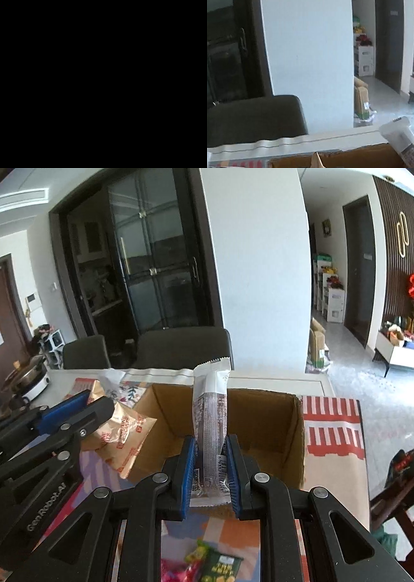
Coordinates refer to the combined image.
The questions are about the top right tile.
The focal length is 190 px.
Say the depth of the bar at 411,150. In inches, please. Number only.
5.0
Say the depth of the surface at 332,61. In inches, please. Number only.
50.9
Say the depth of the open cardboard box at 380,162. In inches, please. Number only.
10.4
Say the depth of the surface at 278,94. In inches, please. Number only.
51.7
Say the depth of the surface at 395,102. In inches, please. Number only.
92.9
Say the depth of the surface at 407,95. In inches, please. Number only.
92.4
